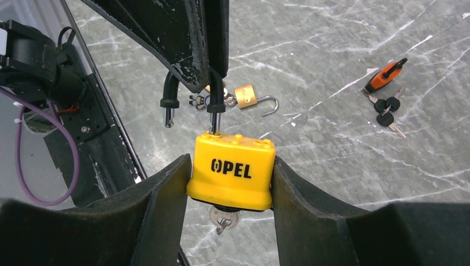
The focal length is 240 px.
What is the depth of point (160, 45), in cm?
11.4
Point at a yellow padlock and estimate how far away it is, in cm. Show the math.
Position in the image: (229, 183)
Edges: (193, 163), (270, 177)
Span in the image = sqrt((270 - 193)^2 + (177 - 163)^2) = 78 px
True span ≈ 4.2 cm
Depth = focal length * true span / span in the image = 240 * 4.2 / 78 = 12.9 cm
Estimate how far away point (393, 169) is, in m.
0.372
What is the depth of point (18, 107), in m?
0.443
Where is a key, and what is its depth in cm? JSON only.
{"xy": [386, 120], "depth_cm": 38.1}
